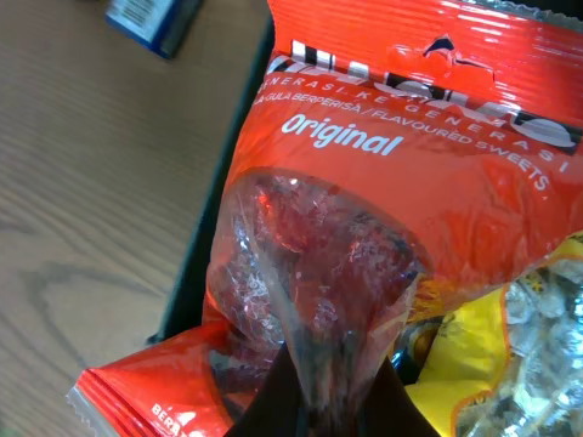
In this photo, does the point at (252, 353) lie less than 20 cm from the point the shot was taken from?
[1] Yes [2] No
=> [1] Yes
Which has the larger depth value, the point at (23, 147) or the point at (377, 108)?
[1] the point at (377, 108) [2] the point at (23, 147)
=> [2] the point at (23, 147)
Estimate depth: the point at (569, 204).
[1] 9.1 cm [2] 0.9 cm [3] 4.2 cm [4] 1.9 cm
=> [1] 9.1 cm
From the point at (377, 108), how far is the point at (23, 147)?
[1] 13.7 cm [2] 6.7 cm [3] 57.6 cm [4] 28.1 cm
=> [4] 28.1 cm
